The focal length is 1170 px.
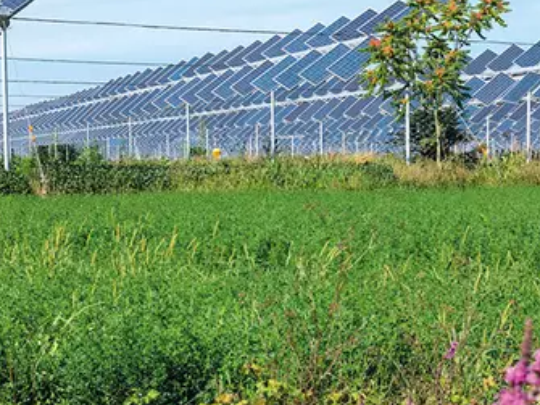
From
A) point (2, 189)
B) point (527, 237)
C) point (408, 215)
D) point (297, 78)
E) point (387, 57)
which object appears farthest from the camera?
point (297, 78)

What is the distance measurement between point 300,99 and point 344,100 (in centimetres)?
172

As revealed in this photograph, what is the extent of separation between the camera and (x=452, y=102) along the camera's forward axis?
30.1 metres

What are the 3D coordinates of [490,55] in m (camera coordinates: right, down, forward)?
(7.97, -5.31, 42.00)

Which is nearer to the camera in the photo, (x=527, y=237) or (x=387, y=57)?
(x=527, y=237)

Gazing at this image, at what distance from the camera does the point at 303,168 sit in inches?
954

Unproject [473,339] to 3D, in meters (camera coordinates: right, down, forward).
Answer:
(0.97, 0.65, 5.48)

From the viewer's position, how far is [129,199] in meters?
16.0

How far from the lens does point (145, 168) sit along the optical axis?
24259 millimetres

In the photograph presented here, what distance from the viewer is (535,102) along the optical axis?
1523 inches

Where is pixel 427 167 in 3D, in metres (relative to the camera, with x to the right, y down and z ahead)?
(3.33, -0.75, 24.55)

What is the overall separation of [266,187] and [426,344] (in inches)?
679

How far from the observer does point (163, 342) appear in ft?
16.6

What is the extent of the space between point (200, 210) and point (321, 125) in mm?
31882

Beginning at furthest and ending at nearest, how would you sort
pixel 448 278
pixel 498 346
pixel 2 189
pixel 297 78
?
pixel 297 78
pixel 2 189
pixel 448 278
pixel 498 346

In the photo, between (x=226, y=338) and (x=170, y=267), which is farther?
(x=170, y=267)

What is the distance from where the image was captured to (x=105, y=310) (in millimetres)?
5655

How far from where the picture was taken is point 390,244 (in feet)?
31.9

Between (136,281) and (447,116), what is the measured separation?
2316 centimetres

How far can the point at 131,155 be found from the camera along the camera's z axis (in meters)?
48.5

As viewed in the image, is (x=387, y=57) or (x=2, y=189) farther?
(x=387, y=57)

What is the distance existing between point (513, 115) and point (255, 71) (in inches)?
378

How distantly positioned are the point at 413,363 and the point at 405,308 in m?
0.91
